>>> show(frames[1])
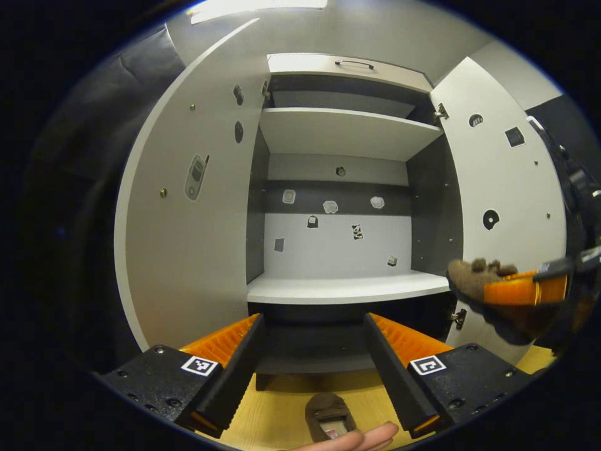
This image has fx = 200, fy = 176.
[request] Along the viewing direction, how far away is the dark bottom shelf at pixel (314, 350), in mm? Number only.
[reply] 397
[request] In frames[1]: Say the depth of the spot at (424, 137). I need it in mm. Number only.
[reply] 444
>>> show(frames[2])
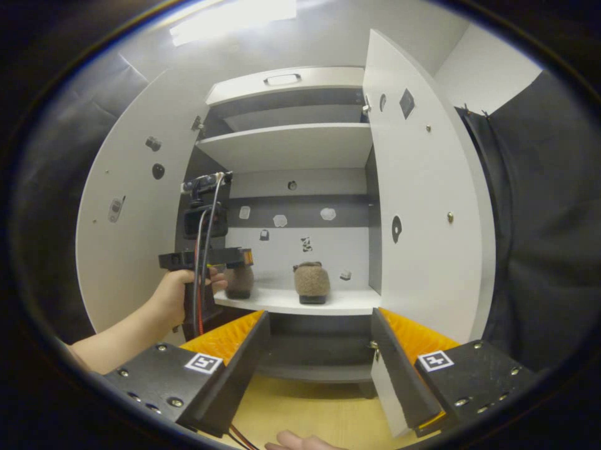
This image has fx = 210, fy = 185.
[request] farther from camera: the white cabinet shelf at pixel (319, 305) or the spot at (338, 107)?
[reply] spot at (338, 107)
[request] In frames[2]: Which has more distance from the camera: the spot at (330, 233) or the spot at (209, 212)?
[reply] spot at (330, 233)
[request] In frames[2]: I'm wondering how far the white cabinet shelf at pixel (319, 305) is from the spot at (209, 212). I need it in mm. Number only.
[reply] 284
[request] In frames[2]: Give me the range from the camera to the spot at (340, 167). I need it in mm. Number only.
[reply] 665
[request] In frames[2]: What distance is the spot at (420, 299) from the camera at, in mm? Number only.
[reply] 167
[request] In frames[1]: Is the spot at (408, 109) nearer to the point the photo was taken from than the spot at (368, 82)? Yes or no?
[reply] No
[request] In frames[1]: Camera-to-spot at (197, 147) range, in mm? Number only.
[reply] 163
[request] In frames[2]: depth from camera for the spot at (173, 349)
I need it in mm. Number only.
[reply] 68
